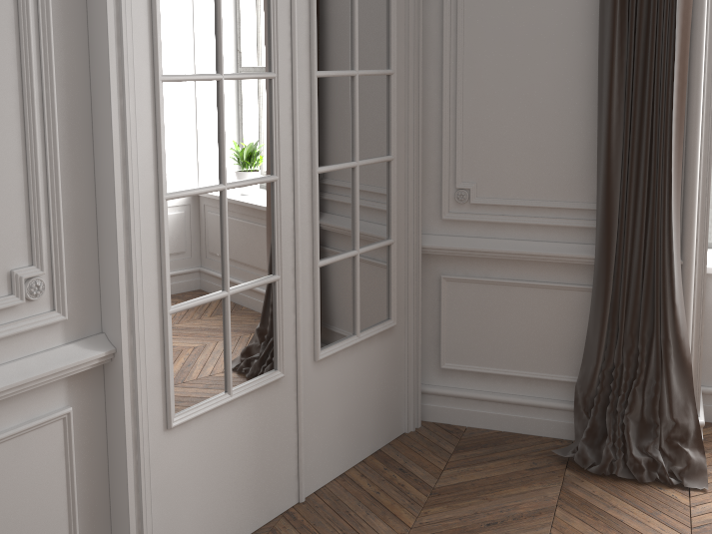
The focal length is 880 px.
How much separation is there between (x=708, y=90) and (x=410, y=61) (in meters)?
1.13

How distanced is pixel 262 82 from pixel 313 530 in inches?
58.7

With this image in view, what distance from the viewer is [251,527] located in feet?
9.92

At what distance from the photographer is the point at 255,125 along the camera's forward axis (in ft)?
9.07

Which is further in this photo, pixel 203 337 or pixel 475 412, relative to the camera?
pixel 475 412

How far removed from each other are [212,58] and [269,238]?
63cm

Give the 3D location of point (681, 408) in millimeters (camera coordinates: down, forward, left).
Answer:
(532, 3385, -1231)

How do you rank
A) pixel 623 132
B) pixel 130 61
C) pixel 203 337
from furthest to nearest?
1. pixel 623 132
2. pixel 203 337
3. pixel 130 61

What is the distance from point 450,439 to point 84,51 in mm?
2217

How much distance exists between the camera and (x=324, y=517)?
3124mm

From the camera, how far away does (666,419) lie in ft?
11.2

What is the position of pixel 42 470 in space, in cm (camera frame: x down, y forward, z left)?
(52, 235, 81)

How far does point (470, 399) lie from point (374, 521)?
88cm

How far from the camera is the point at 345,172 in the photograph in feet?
10.5

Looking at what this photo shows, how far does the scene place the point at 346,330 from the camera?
333cm

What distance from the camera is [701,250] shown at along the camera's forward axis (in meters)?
3.37

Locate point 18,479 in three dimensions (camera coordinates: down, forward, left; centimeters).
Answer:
(53, 230, 85)

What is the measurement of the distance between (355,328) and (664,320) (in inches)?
45.9

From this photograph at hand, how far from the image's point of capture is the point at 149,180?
96.2 inches

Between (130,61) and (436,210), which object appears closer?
(130,61)

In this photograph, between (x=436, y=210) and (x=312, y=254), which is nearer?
(x=312, y=254)

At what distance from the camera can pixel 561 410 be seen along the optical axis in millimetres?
3687

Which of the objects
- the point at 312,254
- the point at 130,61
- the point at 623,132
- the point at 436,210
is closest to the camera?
the point at 130,61
